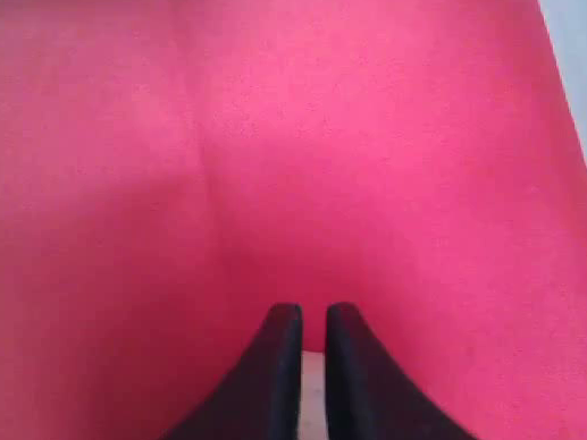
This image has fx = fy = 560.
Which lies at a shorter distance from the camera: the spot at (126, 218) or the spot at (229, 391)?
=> That would be the spot at (229, 391).
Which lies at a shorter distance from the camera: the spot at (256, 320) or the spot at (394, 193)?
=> That would be the spot at (256, 320).
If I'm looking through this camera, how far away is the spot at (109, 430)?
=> It's roughly 0.178 meters from the lens.
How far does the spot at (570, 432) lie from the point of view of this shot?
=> It's about 0.204 meters away.
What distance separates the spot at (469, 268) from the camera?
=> Estimated at 0.204 meters.
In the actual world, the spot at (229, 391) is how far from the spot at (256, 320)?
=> Close to 0.024 meters.
